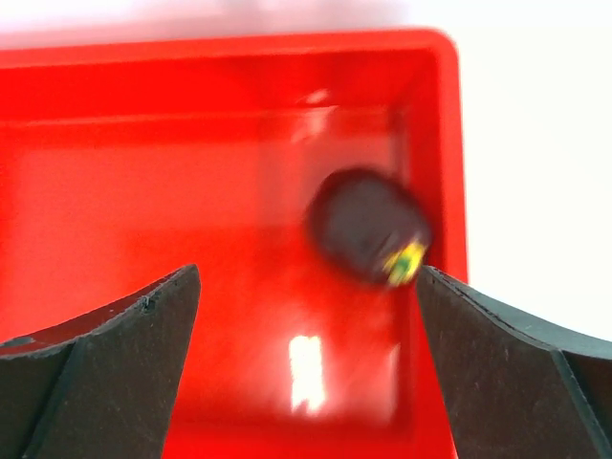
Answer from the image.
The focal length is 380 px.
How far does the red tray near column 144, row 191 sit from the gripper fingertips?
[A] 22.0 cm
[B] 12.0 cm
A
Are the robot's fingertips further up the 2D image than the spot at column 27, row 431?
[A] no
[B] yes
B
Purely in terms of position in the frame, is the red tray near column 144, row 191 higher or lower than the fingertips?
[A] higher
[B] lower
A
